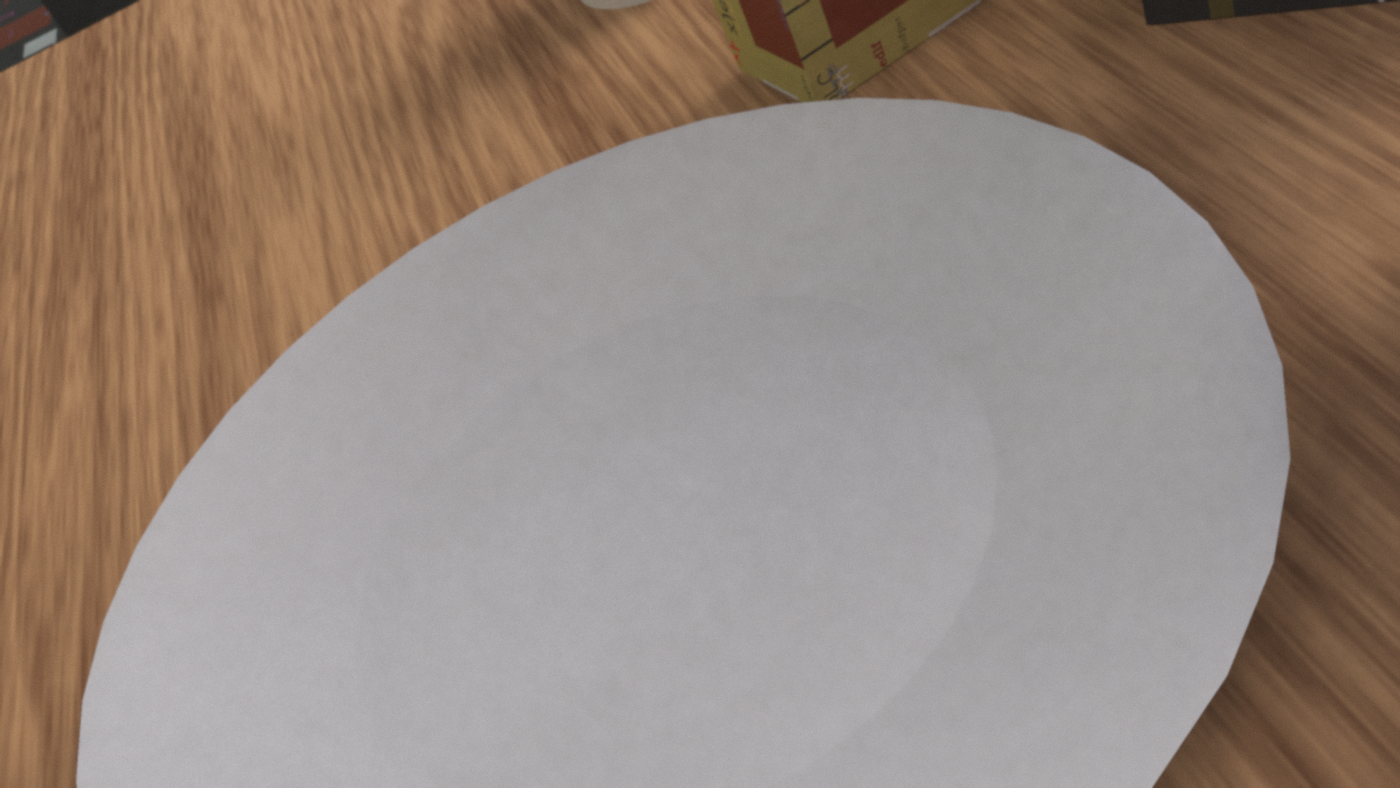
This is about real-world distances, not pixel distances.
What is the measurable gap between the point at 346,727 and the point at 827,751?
0.087m

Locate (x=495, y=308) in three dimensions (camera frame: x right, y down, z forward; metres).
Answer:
(-0.044, -0.018, 0.310)

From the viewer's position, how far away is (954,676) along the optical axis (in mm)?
207

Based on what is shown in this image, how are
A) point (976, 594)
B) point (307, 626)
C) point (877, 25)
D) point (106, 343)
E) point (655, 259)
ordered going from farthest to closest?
point (106, 343), point (877, 25), point (655, 259), point (307, 626), point (976, 594)

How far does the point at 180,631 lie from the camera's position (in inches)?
10.36

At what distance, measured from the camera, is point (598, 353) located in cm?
29.7

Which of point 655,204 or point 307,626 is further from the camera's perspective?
point 655,204

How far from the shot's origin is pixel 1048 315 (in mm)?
248

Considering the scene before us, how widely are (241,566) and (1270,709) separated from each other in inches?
7.23

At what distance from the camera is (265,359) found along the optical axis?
0.350 m

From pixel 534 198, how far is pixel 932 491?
12.9 centimetres

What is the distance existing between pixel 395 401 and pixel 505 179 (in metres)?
0.092

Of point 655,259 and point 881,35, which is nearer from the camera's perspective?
point 655,259

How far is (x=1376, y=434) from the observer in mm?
219

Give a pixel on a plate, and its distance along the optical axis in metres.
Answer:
(729, 484), 0.256 metres

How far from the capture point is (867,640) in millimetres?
220

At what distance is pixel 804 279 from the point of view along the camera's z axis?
288 millimetres

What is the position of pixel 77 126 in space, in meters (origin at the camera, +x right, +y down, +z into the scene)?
(-0.220, -0.095, 0.508)
